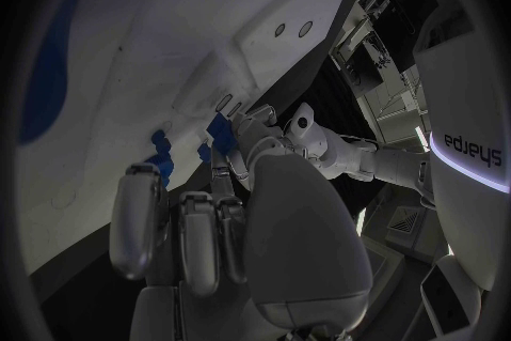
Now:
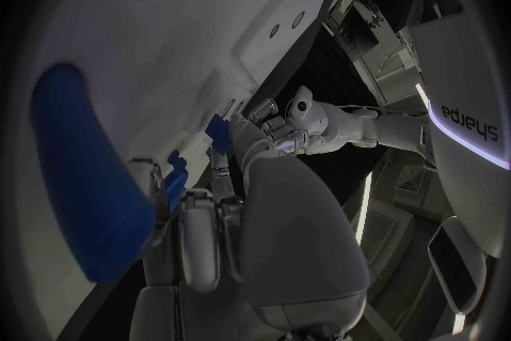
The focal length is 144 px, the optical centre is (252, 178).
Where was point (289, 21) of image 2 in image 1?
[296, 27]
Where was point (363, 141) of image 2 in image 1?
[359, 174]
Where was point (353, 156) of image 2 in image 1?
[348, 189]
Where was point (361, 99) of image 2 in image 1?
[360, 134]
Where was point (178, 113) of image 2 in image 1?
[168, 86]
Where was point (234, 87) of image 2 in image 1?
[232, 80]
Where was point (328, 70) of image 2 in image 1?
[331, 102]
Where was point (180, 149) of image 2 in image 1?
[167, 131]
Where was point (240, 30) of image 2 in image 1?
[244, 16]
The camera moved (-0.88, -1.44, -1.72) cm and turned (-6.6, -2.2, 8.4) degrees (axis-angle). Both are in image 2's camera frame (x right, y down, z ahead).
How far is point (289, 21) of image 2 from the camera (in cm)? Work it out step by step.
Match in image 1: (296, 27)
Lens distortion: too large to triangulate
Depth: about 12.0 cm
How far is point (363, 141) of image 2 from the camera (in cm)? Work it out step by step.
Match in image 1: (359, 174)
Lens distortion: too large to triangulate
Depth: about 43.1 cm
